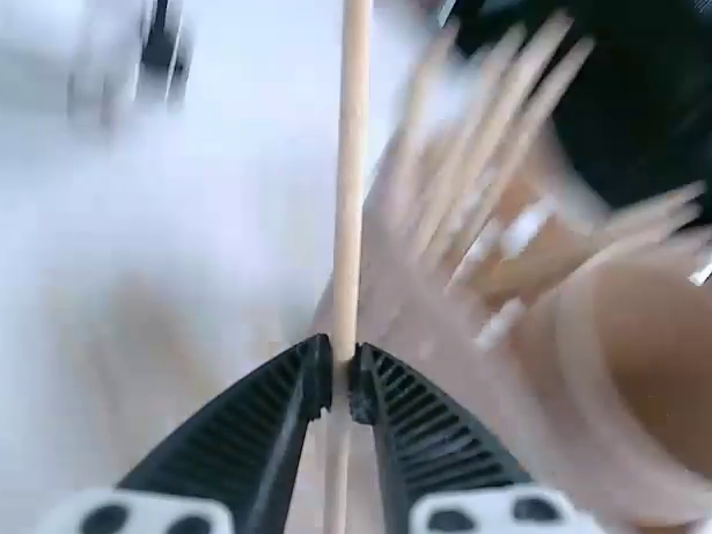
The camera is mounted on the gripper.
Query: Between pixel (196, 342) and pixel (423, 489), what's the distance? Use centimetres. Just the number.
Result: 23.6
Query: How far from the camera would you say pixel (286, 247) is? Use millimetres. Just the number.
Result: 353
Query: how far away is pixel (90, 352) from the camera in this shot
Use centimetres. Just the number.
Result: 27.5
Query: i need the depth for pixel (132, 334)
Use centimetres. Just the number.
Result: 28.7
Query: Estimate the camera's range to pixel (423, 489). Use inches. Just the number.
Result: 3.3
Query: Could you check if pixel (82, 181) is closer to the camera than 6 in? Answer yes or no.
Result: no
